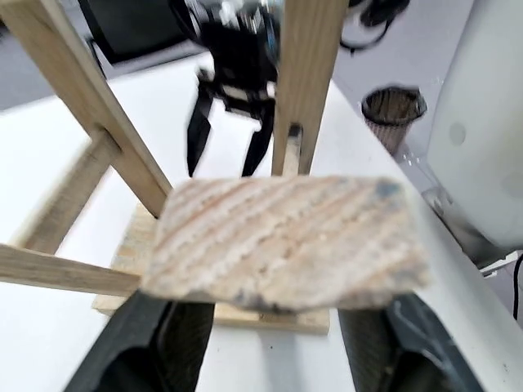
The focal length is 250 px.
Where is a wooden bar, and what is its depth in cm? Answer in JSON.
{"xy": [57, 60], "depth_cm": 13.1}
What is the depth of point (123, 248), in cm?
25.9
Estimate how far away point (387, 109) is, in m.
1.259
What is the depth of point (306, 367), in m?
0.223
